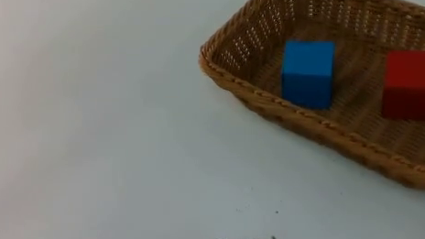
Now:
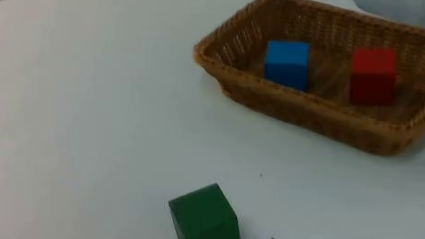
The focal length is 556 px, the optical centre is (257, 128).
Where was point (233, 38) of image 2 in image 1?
[246, 31]
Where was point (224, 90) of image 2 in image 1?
[237, 97]
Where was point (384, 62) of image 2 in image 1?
[424, 73]
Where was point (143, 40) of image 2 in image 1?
[148, 22]
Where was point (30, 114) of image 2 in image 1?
[25, 122]
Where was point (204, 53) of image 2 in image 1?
[212, 59]
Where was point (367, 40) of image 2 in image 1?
[406, 32]
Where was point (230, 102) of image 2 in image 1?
[244, 109]
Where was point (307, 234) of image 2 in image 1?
out of view
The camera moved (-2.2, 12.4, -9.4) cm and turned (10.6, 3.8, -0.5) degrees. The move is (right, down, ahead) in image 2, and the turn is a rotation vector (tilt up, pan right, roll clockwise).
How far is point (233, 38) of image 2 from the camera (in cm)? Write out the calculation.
In image 1: (246, 31)
Lens distortion: small
With the camera's turn undone = (246, 31) rotated by (-10.6, -3.8, 0.5) degrees = (210, 134)
Disparity in y = 134 - 38 = 96 px
Pixels from centre = 134 - 128 = 6 px
Depth = (focal length × move down - pixels from centre × move ahead) / disparity = (556 × 12.4 - 6 × (-9.4)) / 96 = (6894.4 - (-56.4)) / 96 = 6950.8 / 96 = 72.4 cm
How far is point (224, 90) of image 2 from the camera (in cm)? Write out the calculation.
In image 1: (237, 97)
Lens distortion: small
With the camera's turn undone = (237, 97) rotated by (-10.6, -3.8, 0.5) degrees = (199, 200)
Disparity in y = 200 - 90 = 110 px
Pixels from centre = 200 - 128 = 72 px
Depth = (focal length × move down - pixels from centre × move ahead) / disparity = (556 × 12.4 - 72 × (-9.4)) / 110 = (6894.4 - (-676.8)) / 110 = 7571.2 / 110 = 68.8 cm
